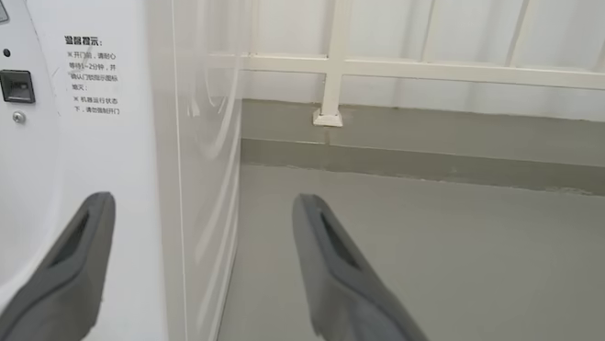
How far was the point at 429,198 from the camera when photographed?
114.3cm

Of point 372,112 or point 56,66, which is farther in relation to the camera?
point 372,112

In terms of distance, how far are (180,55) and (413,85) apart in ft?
3.889

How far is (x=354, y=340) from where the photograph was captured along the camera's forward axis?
7.8 centimetres

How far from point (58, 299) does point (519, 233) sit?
109.4cm

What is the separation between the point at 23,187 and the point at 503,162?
1.114 metres

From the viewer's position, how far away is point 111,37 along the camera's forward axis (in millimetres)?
233

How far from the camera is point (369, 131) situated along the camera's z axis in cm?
127.9

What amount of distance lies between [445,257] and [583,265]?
254 millimetres

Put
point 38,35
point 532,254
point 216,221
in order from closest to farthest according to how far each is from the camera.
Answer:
point 38,35 < point 216,221 < point 532,254

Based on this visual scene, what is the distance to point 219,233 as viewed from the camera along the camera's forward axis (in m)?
0.603

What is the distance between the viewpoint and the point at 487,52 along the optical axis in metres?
1.333

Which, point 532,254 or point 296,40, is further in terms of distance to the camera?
point 296,40

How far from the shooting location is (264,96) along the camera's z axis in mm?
1407

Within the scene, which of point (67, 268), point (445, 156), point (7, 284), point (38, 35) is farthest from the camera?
point (445, 156)

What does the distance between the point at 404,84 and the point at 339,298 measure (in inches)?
54.39

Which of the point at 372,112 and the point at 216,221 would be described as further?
the point at 372,112

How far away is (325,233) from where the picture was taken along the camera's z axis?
0.097 m

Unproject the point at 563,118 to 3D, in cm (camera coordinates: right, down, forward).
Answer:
(70.5, -14.6, 144.2)

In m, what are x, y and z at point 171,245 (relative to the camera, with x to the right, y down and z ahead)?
(-0.099, 0.058, 0.331)

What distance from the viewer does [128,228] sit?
296 mm

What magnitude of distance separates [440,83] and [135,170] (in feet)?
4.131

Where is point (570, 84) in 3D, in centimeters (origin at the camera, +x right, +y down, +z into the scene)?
(63.3, -20.9, 125.9)
